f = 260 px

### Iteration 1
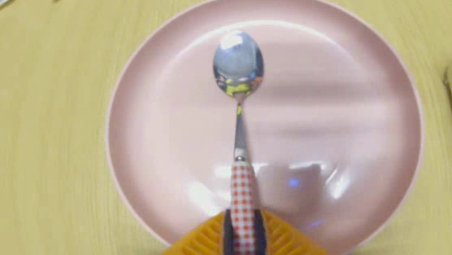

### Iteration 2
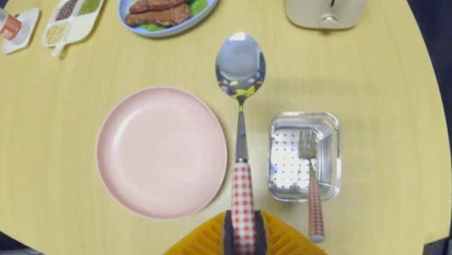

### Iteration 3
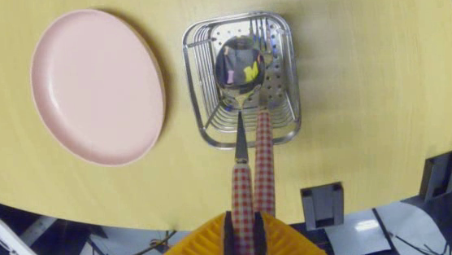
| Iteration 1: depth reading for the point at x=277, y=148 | 16.0 cm. |
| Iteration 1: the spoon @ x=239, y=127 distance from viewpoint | 16.3 cm. |

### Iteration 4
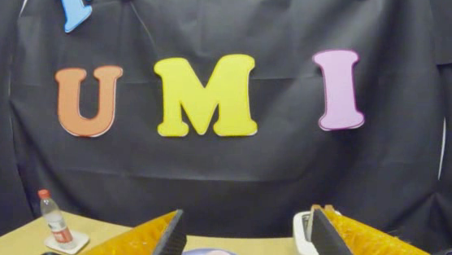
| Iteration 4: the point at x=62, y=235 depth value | 58.1 cm. |
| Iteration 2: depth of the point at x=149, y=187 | 36.2 cm. |
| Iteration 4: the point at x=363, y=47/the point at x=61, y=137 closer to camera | The point at x=363, y=47. |
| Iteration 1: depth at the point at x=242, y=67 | 17.2 cm. |
